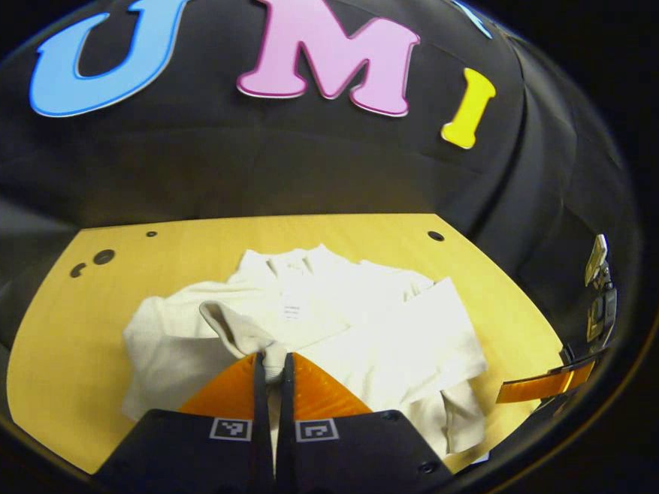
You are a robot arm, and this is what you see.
Q: Roughly how far is point <385, 355> from the cream long-sleeved garment @ <368, 313> in the actual scene, in centimeters?
A: 8.4 centimeters
Q: Give me the range from the camera to point <255, 195>. (in centimeters)
A: 49.6 centimeters
Q: How far off is the cream long-sleeved garment @ <368, 313> from whoever took this picture, in centimeters?
A: 36.0 centimeters
Q: In this picture, how far from the camera is point <385, 355>, in centimeters?
A: 29.6 centimeters
Q: Tell me the distance between point <161, 344> and point <238, 246>. (in centimeters)
A: 28.3 centimeters
Q: Which of point <337, 152> or point <383, 236> is the shorter distance from the camera?
A: point <337, 152>
